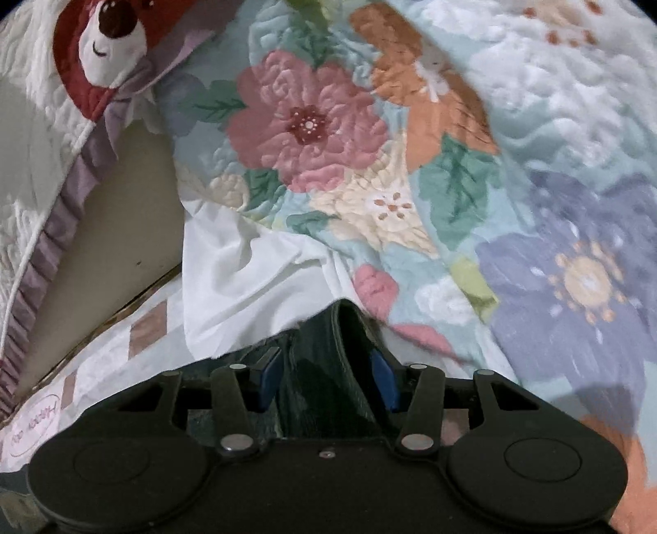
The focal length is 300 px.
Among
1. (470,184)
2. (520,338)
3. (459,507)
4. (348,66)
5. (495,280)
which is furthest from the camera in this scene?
(348,66)

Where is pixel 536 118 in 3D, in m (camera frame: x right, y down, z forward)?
(0.119, -0.096, 0.122)

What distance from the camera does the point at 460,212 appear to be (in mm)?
199

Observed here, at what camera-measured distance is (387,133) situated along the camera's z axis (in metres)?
0.28

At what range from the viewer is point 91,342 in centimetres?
36.5

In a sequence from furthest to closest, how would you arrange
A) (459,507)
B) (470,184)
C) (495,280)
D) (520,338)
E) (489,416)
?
(470,184) → (495,280) → (520,338) → (489,416) → (459,507)

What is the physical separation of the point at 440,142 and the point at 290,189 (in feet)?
0.55

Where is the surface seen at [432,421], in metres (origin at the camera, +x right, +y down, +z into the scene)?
(0.025, 0.031, 0.065)

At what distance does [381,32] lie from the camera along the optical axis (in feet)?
0.67

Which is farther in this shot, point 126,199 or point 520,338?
point 126,199

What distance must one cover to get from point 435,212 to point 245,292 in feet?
0.59

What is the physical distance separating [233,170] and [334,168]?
106 millimetres

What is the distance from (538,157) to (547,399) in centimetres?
13.5

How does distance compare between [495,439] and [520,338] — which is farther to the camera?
[520,338]

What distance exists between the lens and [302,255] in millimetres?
271

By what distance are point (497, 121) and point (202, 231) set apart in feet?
0.99

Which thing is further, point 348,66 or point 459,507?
point 348,66

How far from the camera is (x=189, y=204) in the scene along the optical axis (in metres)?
0.32

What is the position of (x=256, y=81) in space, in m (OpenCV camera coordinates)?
(-0.066, -0.202, 0.244)

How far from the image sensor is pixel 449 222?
20.3 centimetres

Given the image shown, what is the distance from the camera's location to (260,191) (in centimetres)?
31.7

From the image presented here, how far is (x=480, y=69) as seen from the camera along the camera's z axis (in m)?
0.13

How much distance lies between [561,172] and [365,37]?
0.714ft
